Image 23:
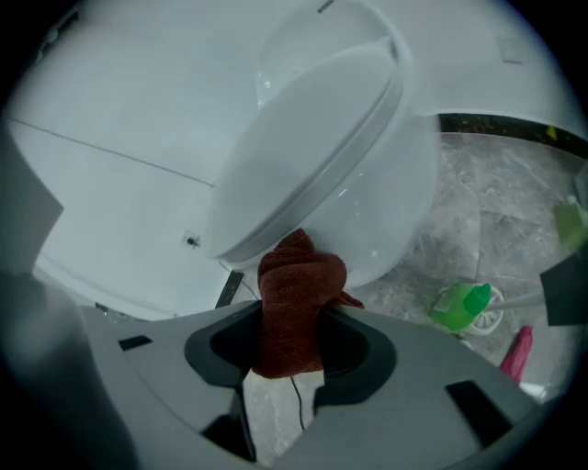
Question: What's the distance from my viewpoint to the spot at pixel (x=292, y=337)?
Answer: About 8.3 centimetres

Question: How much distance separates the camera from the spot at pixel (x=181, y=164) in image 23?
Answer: About 57.6 centimetres

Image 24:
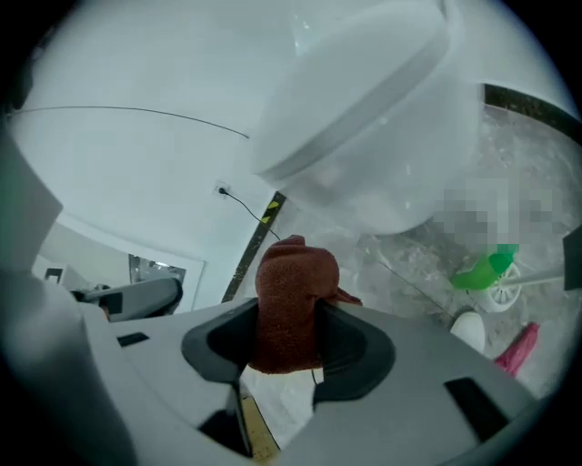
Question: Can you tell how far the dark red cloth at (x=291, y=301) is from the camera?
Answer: About 9.0 centimetres

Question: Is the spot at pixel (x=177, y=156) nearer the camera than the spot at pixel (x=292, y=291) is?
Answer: No

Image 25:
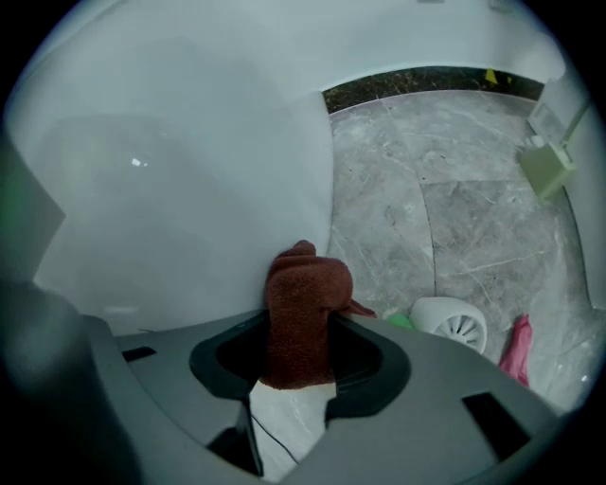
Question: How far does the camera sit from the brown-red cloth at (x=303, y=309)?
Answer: About 8.1 centimetres

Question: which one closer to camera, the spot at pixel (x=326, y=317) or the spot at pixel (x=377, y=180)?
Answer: The spot at pixel (x=326, y=317)

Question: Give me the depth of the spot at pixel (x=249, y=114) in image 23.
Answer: About 70.9 centimetres

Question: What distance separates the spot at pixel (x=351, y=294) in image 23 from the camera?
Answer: About 40.8 centimetres

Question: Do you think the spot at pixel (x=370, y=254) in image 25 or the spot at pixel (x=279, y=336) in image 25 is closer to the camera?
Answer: The spot at pixel (x=279, y=336) in image 25

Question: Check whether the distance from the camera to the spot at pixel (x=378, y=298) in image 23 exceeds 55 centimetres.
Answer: No

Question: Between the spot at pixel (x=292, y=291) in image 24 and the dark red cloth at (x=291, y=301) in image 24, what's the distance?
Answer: About 0.7 centimetres

